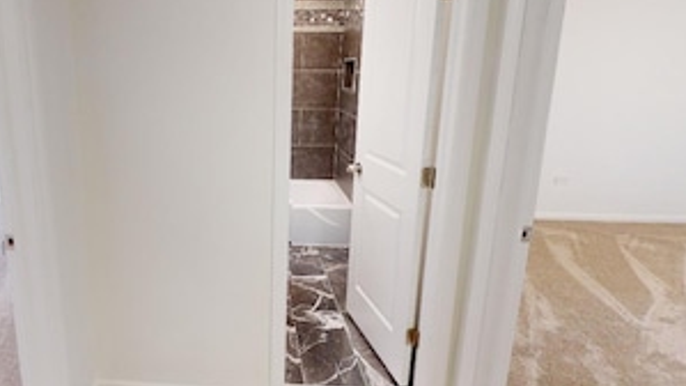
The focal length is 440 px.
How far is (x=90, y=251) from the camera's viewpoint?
1656mm

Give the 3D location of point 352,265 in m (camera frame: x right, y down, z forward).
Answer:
(-0.03, 0.38, 2.61)

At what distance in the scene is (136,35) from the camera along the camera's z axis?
1415mm

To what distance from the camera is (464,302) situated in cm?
193

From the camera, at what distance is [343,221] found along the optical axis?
3.68 m

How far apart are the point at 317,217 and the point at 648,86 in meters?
2.95

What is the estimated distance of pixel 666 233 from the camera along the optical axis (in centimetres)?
459

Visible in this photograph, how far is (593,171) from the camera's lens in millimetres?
4644

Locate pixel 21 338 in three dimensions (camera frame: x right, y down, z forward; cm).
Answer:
(-112, 51, 133)

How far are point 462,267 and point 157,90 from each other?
1.33 m

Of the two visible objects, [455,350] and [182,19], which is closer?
[182,19]

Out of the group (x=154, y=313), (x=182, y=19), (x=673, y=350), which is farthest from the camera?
(x=673, y=350)

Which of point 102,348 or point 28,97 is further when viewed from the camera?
point 102,348

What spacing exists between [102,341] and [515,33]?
6.49ft

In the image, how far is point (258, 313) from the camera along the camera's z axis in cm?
189

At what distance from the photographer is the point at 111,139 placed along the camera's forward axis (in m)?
1.53

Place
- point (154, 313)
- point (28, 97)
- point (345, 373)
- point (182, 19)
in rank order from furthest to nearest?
point (345, 373) > point (154, 313) > point (182, 19) > point (28, 97)

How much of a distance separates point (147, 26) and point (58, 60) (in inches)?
13.5

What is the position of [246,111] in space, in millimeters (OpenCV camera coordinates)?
(-392, -312, 1597)

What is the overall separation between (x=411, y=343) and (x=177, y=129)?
1368mm

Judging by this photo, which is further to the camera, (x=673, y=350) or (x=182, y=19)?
(x=673, y=350)

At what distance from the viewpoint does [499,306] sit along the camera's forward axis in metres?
1.85

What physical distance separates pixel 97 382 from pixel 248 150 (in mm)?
1259
